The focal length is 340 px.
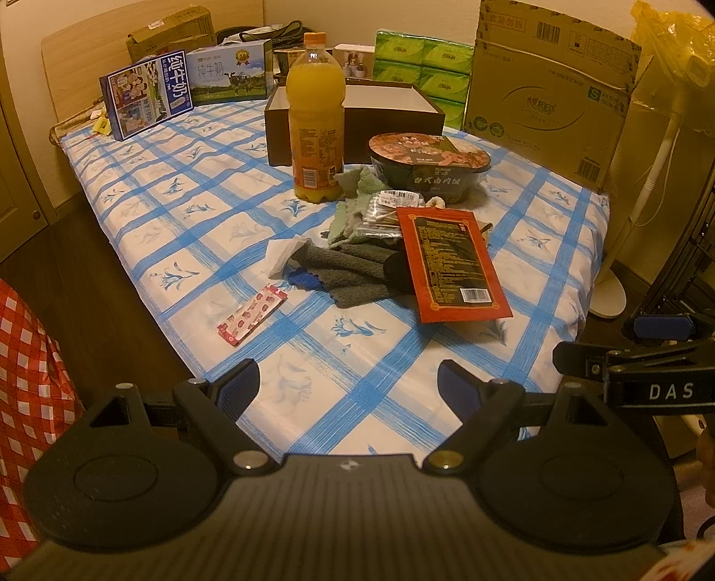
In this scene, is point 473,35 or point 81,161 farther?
point 473,35

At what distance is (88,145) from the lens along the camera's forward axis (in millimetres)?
775

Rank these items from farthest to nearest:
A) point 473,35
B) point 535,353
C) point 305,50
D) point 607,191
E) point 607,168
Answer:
point 473,35, point 607,191, point 607,168, point 305,50, point 535,353

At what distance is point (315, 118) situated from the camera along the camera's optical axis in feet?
1.427

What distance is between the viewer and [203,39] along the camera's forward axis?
3.625ft

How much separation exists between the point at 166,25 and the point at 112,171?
1.075 m

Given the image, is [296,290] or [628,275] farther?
[628,275]

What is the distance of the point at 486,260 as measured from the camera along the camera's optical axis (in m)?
0.380

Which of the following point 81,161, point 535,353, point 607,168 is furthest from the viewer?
point 81,161

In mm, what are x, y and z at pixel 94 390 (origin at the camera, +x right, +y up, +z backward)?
(-744, -313, -724)

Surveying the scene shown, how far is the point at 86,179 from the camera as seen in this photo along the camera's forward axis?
0.626m

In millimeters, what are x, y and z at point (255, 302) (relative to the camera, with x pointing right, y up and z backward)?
(-109, -22, -379)

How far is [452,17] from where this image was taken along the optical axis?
1004 millimetres

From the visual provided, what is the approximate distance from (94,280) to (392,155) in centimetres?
119.2

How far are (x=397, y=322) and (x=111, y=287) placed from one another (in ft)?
3.686

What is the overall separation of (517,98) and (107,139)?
3.916ft

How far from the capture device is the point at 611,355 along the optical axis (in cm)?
12.0

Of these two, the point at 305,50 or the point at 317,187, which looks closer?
the point at 305,50

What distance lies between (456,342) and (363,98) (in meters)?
0.656

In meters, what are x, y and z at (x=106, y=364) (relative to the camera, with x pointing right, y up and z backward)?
(-0.737, -0.245, -0.793)

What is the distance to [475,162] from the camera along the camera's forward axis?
0.487 m

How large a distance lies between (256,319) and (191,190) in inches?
13.41

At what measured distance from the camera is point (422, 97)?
0.675 meters
